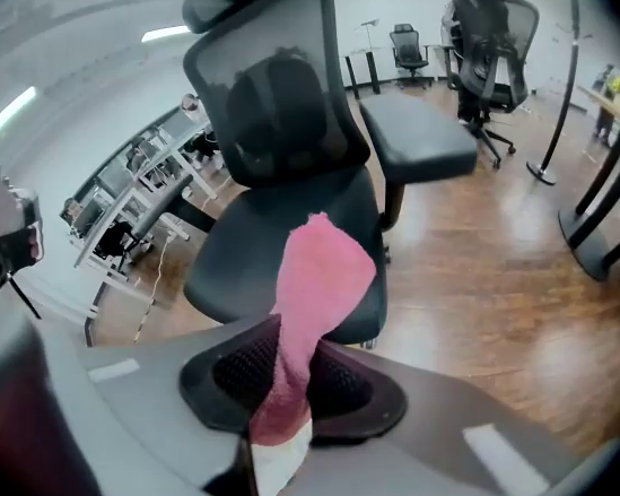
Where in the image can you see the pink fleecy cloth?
[319,273]

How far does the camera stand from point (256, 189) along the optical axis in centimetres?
56.3

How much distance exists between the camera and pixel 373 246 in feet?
0.941

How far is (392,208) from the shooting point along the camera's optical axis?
324 mm

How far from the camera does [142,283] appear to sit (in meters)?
1.351

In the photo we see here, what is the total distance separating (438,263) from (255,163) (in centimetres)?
86.6

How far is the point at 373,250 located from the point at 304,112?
382mm

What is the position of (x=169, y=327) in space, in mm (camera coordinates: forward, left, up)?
(979, 1022, -607)

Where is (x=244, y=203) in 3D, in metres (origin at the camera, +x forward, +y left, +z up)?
(0.527, 0.216, 0.145)

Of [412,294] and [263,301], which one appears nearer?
[263,301]

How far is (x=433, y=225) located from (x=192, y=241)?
1883 millimetres

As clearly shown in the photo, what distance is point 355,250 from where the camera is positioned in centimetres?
10.8

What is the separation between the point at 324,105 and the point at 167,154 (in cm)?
178.0

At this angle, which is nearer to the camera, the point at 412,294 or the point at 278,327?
the point at 278,327

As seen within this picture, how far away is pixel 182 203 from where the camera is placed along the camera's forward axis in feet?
1.355

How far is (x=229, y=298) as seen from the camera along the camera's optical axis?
0.332m

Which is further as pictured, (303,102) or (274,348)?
(303,102)

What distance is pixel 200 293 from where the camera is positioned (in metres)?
0.359
